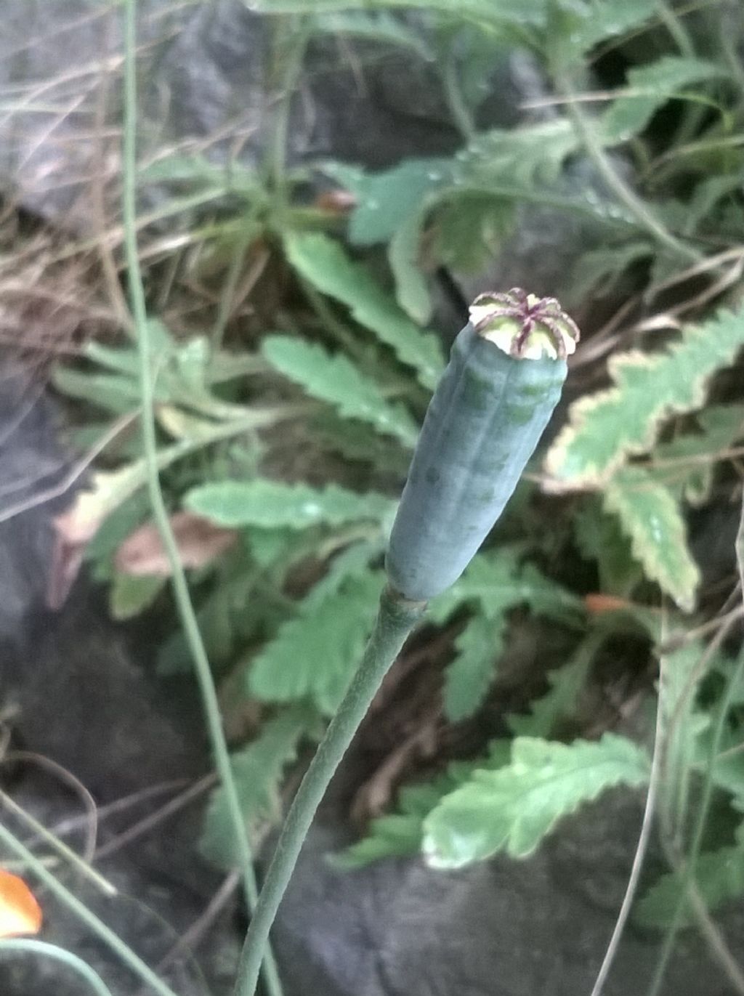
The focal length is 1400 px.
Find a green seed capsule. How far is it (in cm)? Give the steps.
Location: (478, 435)
Edge pixels: (406, 596), (538, 298)
Apparent size = sqrt((538 - 406)^2 + (596 - 298)^2) = 326 px
Actual size ≈ 2.1 cm
Depth = focal length * actual size / apparent size = 1400 * 2.1 / 326 = 9.0 cm
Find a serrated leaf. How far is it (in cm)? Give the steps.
Location: (527, 797)
Edge pixels: (423, 847), (639, 747)
Apparent size = sqrt((639 - 423)^2 + (847 - 747)^2) = 238 px
Actual size ≈ 2.9 cm
Depth = focal length * actual size / apparent size = 1400 * 2.9 / 238 = 17.1 cm
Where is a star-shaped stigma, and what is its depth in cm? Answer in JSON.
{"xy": [524, 322], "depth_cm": 8.6}
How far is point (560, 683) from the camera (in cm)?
20.4
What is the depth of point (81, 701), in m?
0.247
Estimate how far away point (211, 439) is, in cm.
22.7
